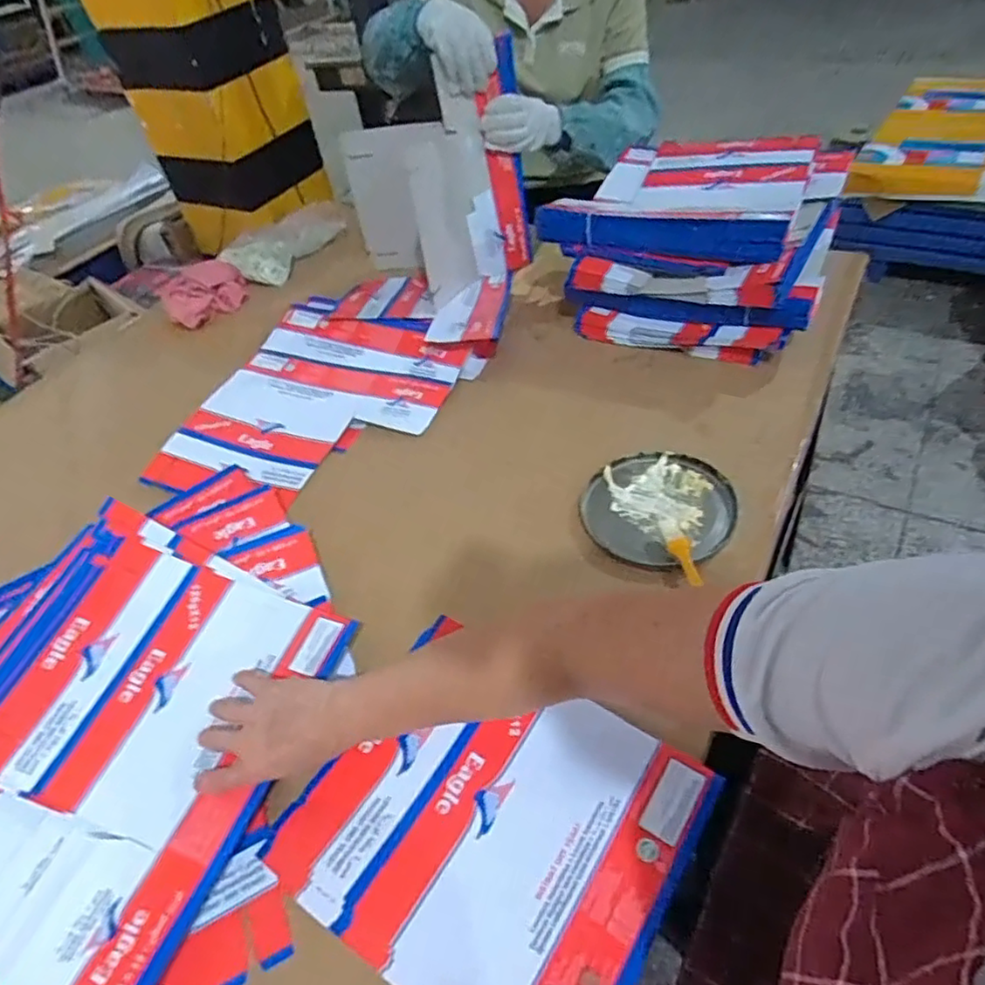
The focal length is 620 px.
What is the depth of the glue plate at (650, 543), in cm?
72.0
